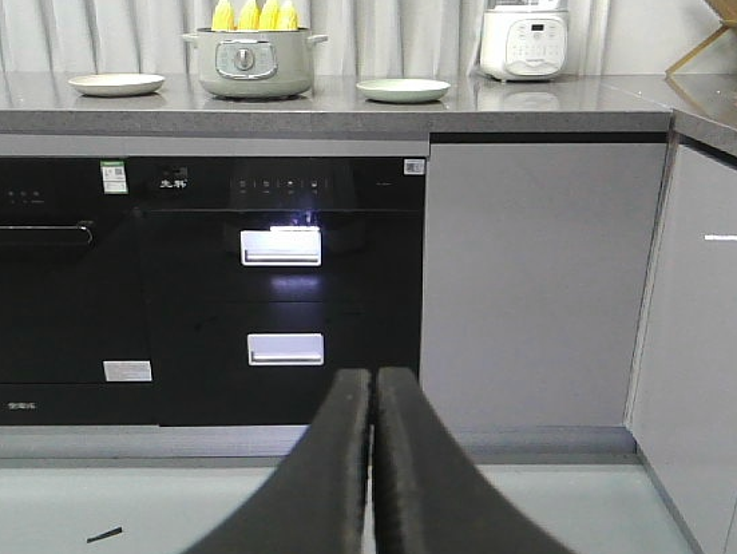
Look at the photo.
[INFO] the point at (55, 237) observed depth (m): 1.34
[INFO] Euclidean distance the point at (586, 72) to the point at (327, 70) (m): 0.71
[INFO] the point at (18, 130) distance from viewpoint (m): 1.27
